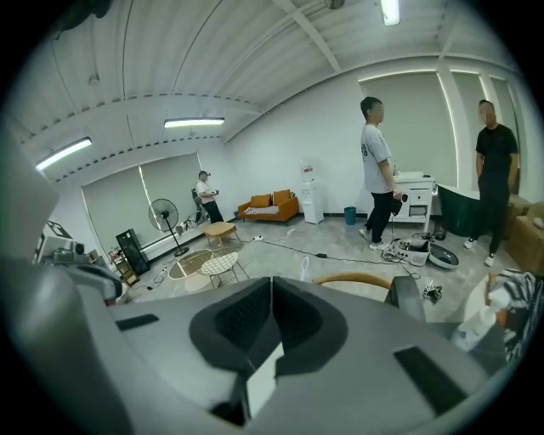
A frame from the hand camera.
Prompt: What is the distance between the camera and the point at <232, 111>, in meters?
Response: Roughly 2.4 metres from the viewpoint.

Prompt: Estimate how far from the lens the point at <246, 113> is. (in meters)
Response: About 2.6 metres.

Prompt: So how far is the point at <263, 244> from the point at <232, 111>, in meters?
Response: Looks like 3.0 metres.

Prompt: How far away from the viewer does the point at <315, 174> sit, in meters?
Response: Approximately 2.5 metres.

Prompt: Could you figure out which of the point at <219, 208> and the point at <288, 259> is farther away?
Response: The point at <219, 208>, by depth.

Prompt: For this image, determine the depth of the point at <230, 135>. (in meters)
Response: I'd estimate 3.4 metres.

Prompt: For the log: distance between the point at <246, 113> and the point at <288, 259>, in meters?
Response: Approximately 3.4 metres.

